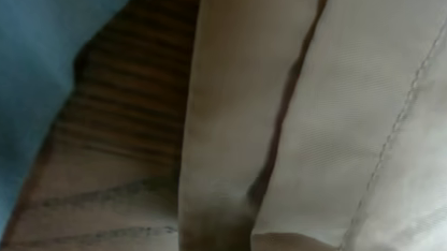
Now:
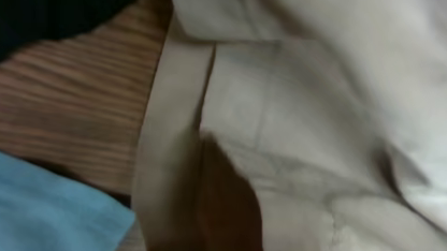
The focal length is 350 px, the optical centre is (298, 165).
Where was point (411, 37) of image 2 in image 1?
out of view
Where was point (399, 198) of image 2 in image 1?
out of view
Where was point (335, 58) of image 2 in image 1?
out of view
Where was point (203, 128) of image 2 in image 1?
out of view
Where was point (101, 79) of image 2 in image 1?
out of view
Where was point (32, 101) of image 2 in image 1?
out of view
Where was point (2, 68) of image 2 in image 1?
out of view
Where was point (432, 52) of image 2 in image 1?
out of view
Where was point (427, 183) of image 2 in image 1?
out of view
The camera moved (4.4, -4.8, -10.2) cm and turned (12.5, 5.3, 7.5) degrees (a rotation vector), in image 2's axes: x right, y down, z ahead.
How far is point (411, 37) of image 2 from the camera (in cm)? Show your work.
Match in image 1: out of view, so can't triangulate
Estimated depth: about 18.3 cm
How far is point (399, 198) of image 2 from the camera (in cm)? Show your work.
Match in image 1: out of view, so can't triangulate
Estimated depth: about 20.6 cm
